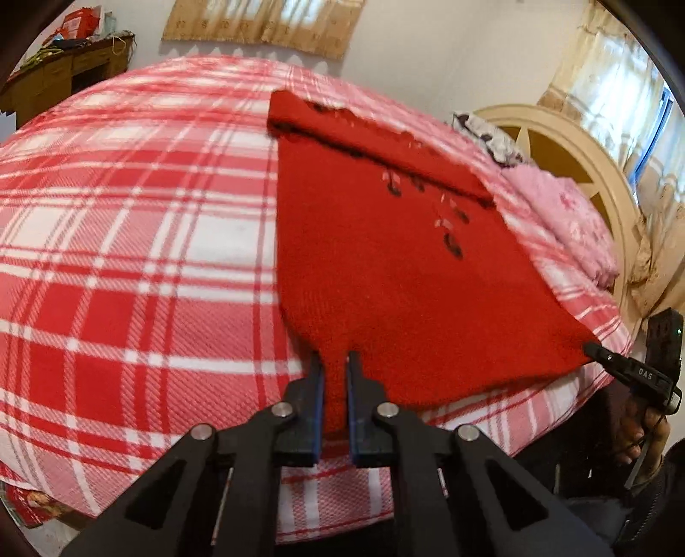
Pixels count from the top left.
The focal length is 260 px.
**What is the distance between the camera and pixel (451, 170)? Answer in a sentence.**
The range from the camera to pixel (451, 170) is 385 mm.

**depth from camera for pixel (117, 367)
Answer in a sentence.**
Pixel (117, 367) appears at a camera distance of 89 mm.

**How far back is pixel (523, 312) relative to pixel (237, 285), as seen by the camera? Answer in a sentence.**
Pixel (523, 312) is more remote from the camera than pixel (237, 285) by 70 mm.

